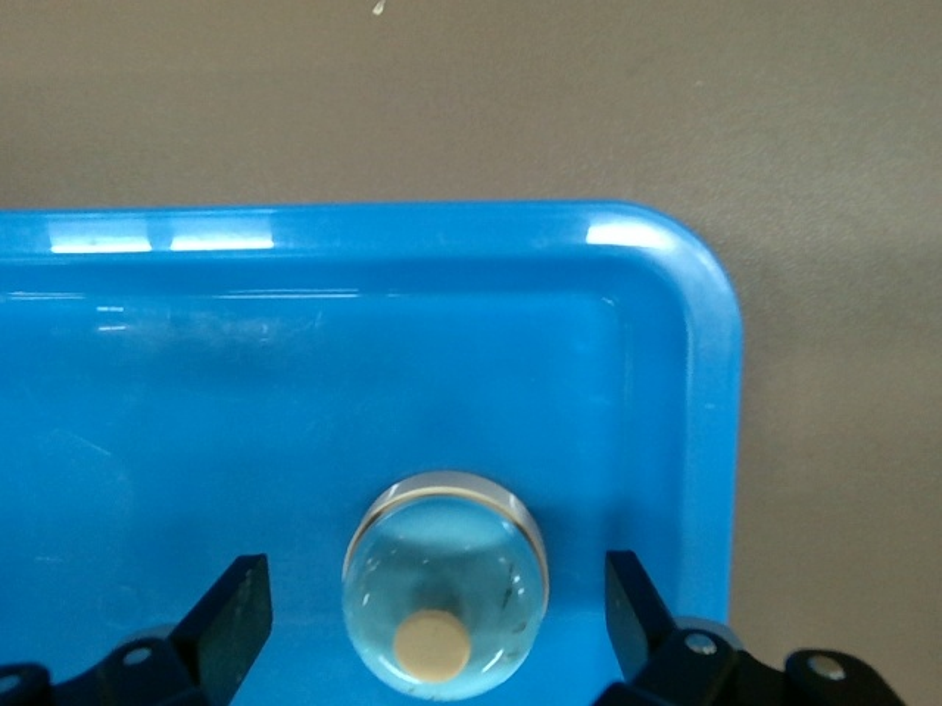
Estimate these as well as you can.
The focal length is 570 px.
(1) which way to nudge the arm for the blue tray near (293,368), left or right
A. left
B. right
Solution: A.
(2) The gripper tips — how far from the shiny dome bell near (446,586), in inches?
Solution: 0.6 inches
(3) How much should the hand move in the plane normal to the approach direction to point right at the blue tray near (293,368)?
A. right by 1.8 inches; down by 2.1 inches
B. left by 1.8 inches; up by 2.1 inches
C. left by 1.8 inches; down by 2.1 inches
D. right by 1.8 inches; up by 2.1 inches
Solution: B.
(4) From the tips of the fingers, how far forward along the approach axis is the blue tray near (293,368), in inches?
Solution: 1.0 inches
